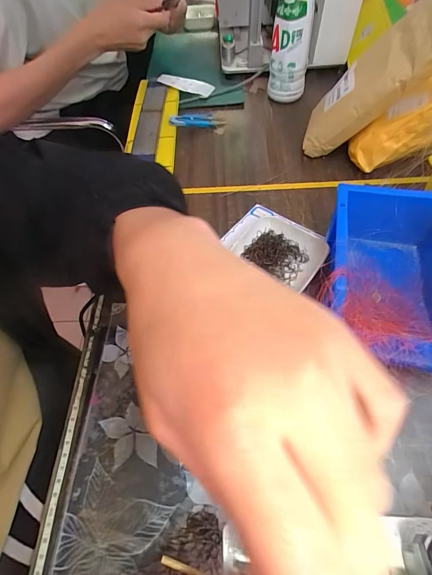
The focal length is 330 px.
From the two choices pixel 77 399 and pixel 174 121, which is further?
pixel 174 121

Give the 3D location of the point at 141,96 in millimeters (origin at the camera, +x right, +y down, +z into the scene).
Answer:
(-142, -362, 605)

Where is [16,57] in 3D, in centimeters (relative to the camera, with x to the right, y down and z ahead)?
(-35.2, -40.7, 55.0)

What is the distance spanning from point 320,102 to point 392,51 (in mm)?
126

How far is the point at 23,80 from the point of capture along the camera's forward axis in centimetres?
56.5

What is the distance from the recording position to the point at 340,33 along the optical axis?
73.9 cm

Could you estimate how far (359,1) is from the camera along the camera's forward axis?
2.170ft

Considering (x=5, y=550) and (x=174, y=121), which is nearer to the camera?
(x=5, y=550)

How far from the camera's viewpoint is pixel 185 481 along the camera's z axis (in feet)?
0.952

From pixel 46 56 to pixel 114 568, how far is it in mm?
717

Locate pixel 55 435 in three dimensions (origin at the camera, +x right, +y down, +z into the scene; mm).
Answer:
(-243, 221, 502)

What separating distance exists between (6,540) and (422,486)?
398 millimetres

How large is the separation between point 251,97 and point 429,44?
32.9 cm

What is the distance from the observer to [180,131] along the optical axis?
56.9 centimetres

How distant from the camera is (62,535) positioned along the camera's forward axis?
0.271 meters

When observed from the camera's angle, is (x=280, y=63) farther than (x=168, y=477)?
Yes

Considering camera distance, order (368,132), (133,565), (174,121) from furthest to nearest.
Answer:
(174,121), (368,132), (133,565)

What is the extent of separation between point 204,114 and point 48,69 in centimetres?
28.7

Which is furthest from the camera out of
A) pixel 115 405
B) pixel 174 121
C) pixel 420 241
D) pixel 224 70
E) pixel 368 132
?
pixel 224 70

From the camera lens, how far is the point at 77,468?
0.296 metres

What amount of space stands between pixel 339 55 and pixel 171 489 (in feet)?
3.223

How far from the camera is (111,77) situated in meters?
0.772

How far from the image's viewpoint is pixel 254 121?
58.0cm
